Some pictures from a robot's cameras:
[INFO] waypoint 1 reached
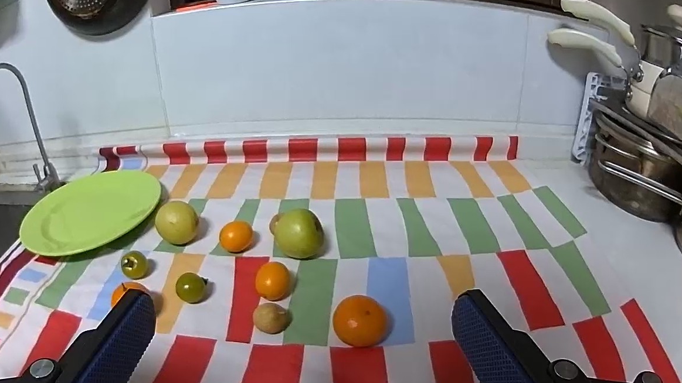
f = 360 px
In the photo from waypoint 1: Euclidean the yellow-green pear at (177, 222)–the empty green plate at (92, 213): 17.8 centimeters
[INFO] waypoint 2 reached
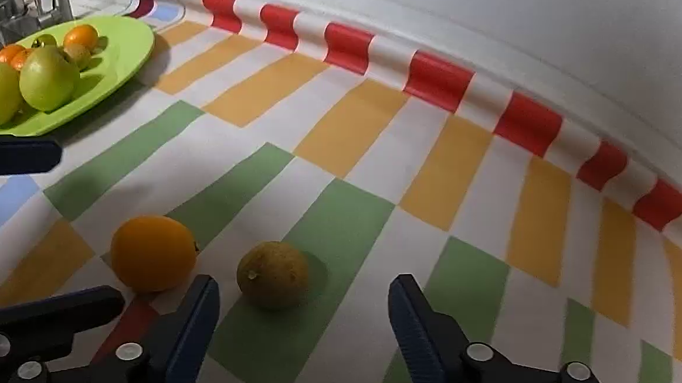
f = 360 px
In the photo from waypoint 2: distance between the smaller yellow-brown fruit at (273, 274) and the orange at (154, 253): 4.8 centimeters
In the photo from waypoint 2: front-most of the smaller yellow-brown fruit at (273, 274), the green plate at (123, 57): The smaller yellow-brown fruit
